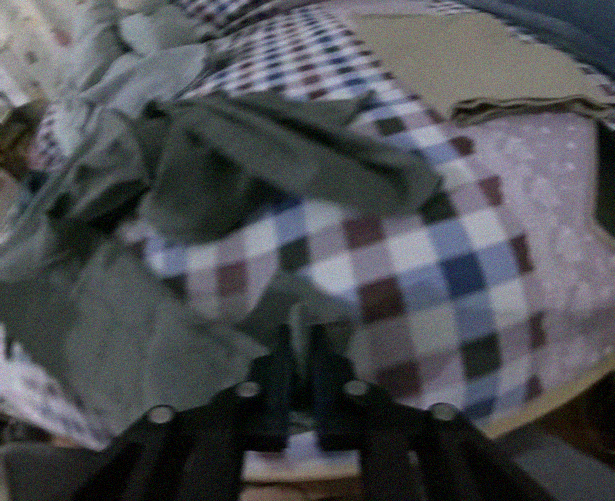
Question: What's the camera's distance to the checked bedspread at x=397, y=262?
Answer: The checked bedspread at x=397, y=262 sits about 16.0 centimetres away.

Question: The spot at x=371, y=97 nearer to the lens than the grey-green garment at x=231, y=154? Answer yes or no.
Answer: no

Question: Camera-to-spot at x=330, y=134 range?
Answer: Its depth is about 19.0 centimetres.

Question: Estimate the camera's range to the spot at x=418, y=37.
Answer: I'd say 28.9 centimetres.

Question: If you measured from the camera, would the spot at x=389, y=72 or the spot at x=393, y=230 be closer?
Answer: The spot at x=393, y=230 is closest.

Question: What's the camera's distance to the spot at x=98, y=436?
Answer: I'd say 16.1 centimetres.

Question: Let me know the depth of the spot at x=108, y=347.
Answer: Close to 19.1 centimetres.

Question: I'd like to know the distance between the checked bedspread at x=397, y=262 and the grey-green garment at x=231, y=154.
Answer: Close to 12.7 centimetres.

